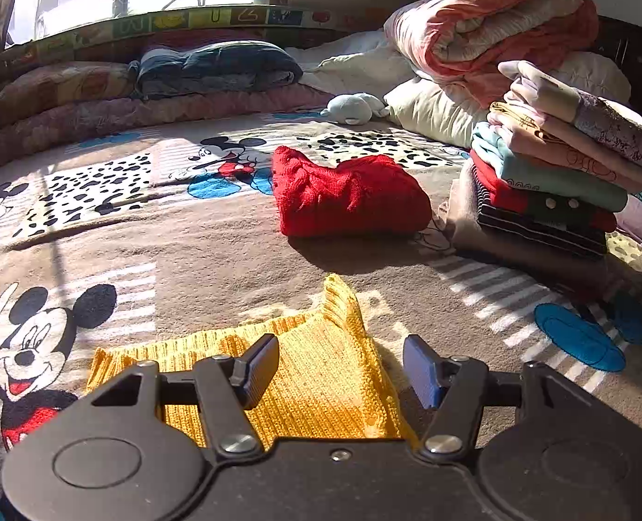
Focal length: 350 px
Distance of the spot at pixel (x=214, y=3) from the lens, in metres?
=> 1.186 m
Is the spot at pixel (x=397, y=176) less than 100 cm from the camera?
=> yes
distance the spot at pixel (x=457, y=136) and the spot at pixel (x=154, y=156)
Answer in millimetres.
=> 731 mm
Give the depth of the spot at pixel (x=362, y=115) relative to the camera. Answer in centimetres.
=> 91.6 cm
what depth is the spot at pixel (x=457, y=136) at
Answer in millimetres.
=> 799 mm
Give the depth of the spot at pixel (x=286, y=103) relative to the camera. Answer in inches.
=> 41.6 in
